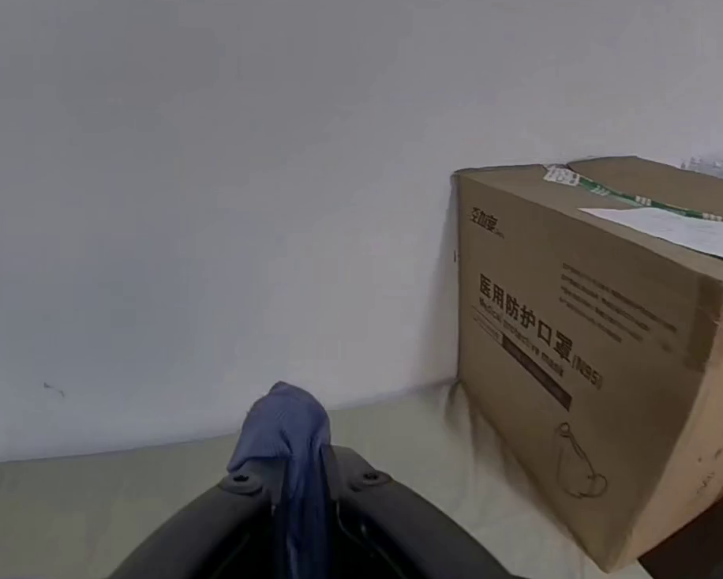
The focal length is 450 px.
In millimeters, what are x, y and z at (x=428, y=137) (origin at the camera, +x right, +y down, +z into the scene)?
(136, -293, 838)

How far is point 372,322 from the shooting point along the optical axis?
96.1cm

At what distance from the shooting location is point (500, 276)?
808mm

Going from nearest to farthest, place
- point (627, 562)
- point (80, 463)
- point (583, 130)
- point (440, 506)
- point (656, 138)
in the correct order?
point (627, 562) < point (440, 506) < point (80, 463) < point (583, 130) < point (656, 138)

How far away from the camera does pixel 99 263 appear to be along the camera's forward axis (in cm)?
74.7

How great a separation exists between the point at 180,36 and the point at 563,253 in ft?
2.319

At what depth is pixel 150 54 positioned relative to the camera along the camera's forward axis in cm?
63.3

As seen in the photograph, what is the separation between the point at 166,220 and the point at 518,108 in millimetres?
742

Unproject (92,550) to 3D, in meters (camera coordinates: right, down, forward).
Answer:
(-0.465, 0.483, 0.622)

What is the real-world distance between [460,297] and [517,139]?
366 mm

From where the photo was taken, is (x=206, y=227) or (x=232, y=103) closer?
(x=232, y=103)

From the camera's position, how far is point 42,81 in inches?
23.17

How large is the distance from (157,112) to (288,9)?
0.958ft

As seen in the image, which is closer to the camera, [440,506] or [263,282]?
[440,506]

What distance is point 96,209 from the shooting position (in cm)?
70.8

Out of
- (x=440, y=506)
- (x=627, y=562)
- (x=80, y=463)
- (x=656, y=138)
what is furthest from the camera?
(x=656, y=138)

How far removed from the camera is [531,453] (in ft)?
2.536

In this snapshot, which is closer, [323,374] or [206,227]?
[206,227]

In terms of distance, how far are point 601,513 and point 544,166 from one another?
71.0cm

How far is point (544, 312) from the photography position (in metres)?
0.690

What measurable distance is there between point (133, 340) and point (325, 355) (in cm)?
40.4

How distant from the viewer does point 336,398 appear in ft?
3.305

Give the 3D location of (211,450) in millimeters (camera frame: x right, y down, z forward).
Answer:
(-311, 349, 885)
